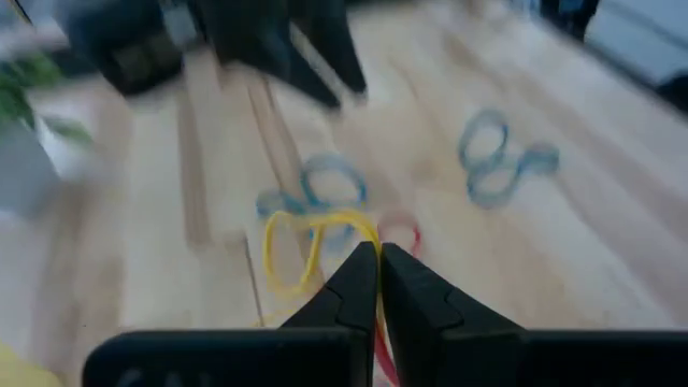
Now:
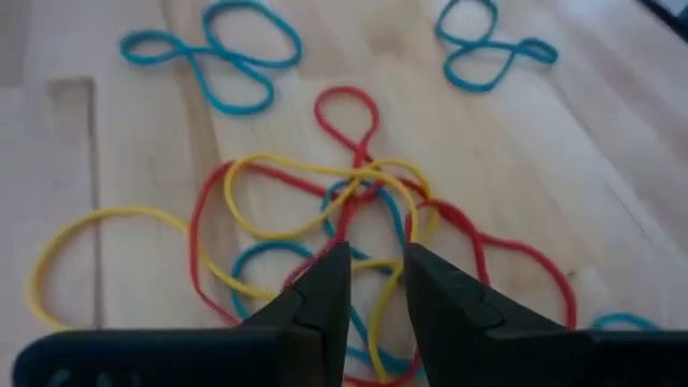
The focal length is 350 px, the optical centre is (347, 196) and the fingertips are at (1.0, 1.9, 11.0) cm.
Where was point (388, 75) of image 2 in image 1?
[426, 199]
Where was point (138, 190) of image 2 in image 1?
[281, 302]
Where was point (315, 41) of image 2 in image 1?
[373, 180]
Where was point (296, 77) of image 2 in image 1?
[363, 210]
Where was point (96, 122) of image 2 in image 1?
[252, 265]
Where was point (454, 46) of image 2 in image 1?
[474, 165]
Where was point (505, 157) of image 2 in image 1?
[518, 253]
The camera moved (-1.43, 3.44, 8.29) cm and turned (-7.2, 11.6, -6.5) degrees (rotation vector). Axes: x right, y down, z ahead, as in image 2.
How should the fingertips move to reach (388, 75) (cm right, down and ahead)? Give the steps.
Same point in image 1: (426, 199)
Lens distortion: small
With the camera's turn undone = (426, 199) rotated by (7.2, -11.6, 6.5) degrees = (356, 160)
Shift in y = 160 − 75 = 85 px
Pixels from centre = 160 − 196 = -36 px
Depth = (focal length × move down − pixels from centre × move ahead) / shift = (350 × 3.44 − (-36) × 8.29) / 85 = (1204 − (-298.44)) / 85 = 1502.44 / 85 = 17.7 cm
Right of the camera = (x − centre x) × depth / focal length = (388 − 347) × 17.7 / 350 = 2.1 cm
Down from the camera = (y − centre y) × depth / focal length = (75 − 196) × 17.7 / 350 = -6.1 cm
From the fingertips = (right, down, depth) − fingertips = (2.1, -6.1, 17.7) − (1.0, 1.9, 11.0) = (1.1, -8.0, 6.7) cm
Between the fingers? no
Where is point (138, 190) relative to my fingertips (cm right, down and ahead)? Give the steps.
Same point in image 1: (281, 302)
Lens distortion: small
With the camera's turn undone = (281, 302) rotated by (7.2, -11.6, 6.5) degrees = (197, 248)
Shift in x = 197 − 138 = 59 px
Pixels from centre = 197 − 347 = -150 px
Depth = (focal length × move right − pixels from centre × move ahead) / shift = (350 × (-1.43) − (-150) × 8.29) / 59 = (-500.5 − (-1243.5)) / 59 = 743 / 59 = 12.6 cm
Right of the camera = (x − centre x) × depth / focal length = (138 − 347) × 12.6 / 350 = -7.5 cm
Down from the camera = (y − centre y) × depth / focal length = (190 − 196) × 12.6 / 350 = -0.2 cm
From the fingertips = (right, down, depth) − fingertips = (-7.5, -0.2, 12.6) − (1.0, 1.9, 11.0) = (-8.5, -2.1, 1.6) cm
Between the fingers? no
